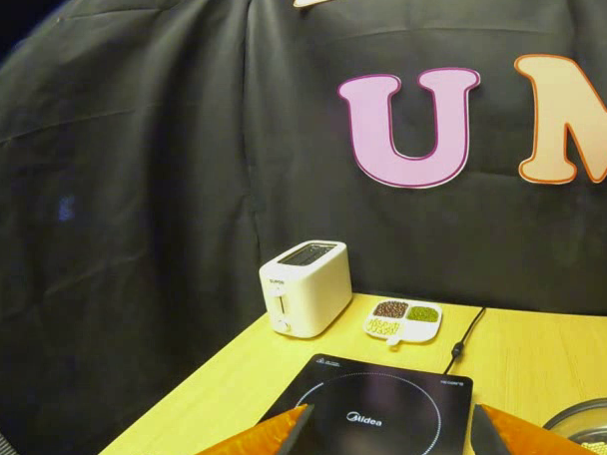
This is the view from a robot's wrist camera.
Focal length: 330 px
From the viewpoint of this photo, the white toaster at 304,287 is 57.8 centimetres away.
The 3D distance between the white toaster at 304,287 and the pale wooden bench at 554,357 comes to 48.8 centimetres.
Measured from the camera, the pale wooden bench at 554,357 is 38.0 centimetres away.
As far as I can tell, the spot at pixel 539,225 is 49.5 centimetres from the camera.
